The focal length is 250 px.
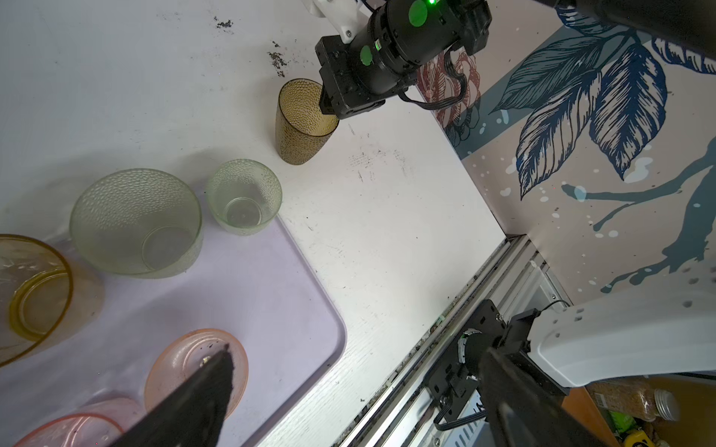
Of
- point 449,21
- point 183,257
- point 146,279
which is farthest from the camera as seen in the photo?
point 146,279

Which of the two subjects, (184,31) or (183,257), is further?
(184,31)

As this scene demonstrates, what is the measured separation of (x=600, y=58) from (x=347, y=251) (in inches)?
18.25

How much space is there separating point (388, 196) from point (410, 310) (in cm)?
18.2

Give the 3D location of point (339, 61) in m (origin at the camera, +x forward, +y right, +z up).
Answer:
(0.241, -0.018, 0.146)

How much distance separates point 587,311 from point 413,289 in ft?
0.70

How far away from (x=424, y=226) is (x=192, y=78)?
422 millimetres

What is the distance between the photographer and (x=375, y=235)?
416 mm

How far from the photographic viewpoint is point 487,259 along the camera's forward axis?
0.52m

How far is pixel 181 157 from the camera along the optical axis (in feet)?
1.05

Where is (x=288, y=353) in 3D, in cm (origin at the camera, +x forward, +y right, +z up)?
(31.4, -8.6, -14.9)

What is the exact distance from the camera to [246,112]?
373 millimetres

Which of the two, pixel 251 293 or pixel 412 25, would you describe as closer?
pixel 412 25

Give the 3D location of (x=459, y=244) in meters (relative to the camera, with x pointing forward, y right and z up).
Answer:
(0.495, 0.197, -0.037)

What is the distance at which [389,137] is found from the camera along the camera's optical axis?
48.5 cm

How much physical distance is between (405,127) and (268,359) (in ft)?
1.45

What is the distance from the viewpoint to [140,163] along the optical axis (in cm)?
29.8

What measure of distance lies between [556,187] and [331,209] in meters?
0.45

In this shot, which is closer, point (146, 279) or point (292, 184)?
point (146, 279)

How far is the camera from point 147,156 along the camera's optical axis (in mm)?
303

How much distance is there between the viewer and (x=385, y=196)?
1.460 ft

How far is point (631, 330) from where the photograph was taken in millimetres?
215

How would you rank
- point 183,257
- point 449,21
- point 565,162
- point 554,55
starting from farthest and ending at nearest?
point 565,162 → point 554,55 → point 183,257 → point 449,21
